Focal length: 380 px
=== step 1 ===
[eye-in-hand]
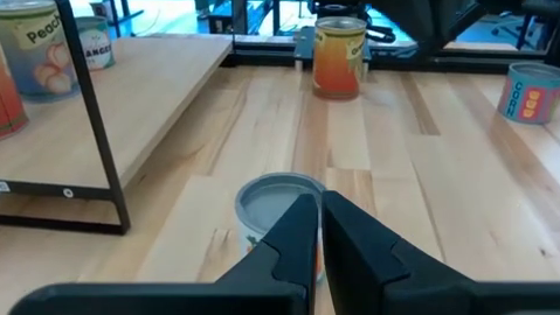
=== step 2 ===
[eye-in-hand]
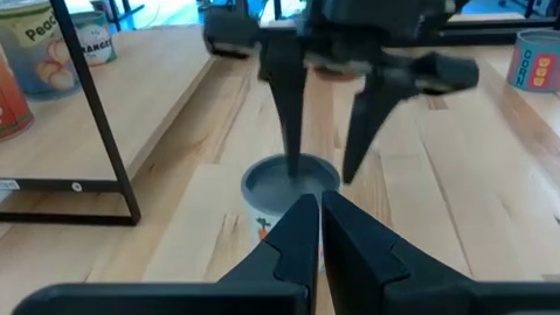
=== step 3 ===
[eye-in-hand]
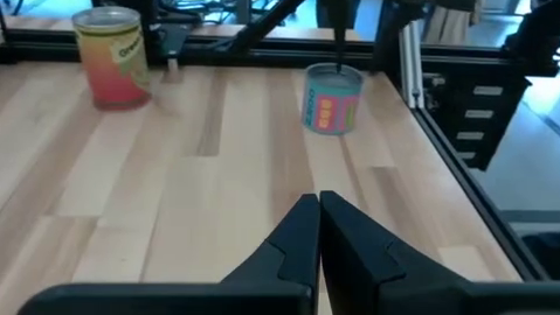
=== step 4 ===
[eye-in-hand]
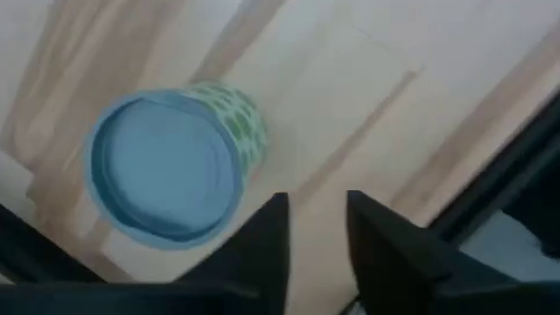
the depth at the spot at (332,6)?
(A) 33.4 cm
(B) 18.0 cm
(B) 18.0 cm

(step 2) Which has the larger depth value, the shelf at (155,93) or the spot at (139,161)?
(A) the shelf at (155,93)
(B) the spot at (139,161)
(A) the shelf at (155,93)

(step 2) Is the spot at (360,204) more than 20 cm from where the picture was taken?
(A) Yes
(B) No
(A) Yes

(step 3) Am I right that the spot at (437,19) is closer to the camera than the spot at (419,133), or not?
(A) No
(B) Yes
(A) No

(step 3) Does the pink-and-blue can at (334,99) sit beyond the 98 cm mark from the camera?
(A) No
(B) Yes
(A) No

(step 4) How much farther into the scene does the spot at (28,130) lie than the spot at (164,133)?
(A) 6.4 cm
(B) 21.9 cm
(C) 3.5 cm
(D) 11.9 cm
(A) 6.4 cm

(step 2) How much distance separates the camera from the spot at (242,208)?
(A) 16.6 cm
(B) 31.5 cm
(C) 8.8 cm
(B) 31.5 cm

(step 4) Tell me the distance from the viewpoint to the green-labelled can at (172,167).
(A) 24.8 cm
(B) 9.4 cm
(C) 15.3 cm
(C) 15.3 cm

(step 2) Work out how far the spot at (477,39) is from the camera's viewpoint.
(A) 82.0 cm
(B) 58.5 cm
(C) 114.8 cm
(B) 58.5 cm

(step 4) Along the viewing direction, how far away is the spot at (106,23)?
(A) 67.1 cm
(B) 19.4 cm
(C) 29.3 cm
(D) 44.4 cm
(B) 19.4 cm

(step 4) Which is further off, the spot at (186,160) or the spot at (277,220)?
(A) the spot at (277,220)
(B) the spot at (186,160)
(B) the spot at (186,160)

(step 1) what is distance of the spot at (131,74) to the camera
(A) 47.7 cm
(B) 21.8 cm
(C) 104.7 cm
(A) 47.7 cm

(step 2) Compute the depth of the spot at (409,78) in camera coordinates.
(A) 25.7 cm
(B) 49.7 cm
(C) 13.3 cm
(A) 25.7 cm

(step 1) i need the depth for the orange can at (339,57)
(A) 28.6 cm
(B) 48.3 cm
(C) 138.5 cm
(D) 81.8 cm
(B) 48.3 cm

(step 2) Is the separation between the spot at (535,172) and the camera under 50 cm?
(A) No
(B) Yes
(B) Yes

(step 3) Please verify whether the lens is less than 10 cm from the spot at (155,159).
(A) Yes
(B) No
(B) No

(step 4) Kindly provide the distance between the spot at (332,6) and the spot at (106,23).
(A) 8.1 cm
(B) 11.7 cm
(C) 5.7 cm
(B) 11.7 cm

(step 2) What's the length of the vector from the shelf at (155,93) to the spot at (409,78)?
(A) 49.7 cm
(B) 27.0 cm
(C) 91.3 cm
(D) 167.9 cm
(B) 27.0 cm

